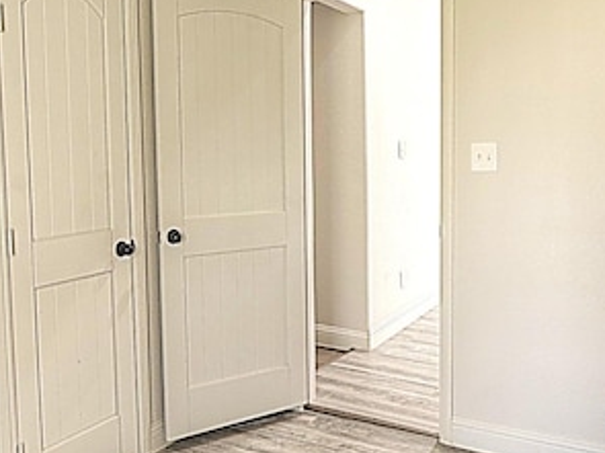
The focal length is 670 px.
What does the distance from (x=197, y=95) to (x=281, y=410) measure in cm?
166

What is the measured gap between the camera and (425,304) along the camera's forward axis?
5648 mm

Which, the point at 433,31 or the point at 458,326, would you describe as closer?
the point at 458,326

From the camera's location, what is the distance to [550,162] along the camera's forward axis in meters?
2.73

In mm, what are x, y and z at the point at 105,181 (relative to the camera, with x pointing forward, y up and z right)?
(2780, 188, -809)

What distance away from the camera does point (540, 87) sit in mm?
2724

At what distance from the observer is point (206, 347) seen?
3.20m

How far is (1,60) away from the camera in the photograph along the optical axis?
235 centimetres

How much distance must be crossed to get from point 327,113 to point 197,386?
219 centimetres

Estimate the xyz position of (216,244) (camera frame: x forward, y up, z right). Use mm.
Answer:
(3174, -85, -403)

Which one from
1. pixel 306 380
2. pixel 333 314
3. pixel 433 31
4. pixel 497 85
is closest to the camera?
pixel 497 85

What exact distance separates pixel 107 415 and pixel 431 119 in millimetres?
3842

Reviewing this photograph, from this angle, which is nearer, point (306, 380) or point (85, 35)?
point (85, 35)

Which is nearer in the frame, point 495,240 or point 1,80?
point 1,80

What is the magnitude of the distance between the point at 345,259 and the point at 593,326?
2122 millimetres

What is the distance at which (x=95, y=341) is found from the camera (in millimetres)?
2793

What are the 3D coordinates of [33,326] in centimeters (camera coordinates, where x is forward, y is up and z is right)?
(252, -37, -100)

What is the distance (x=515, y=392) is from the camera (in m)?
2.90

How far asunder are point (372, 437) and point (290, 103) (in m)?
1.69

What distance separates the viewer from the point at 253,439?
3.22 meters

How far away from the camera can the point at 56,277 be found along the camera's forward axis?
2.59 m

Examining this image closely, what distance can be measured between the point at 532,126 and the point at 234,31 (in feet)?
4.72

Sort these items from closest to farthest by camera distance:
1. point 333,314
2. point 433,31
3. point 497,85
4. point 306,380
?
point 497,85 → point 306,380 → point 333,314 → point 433,31
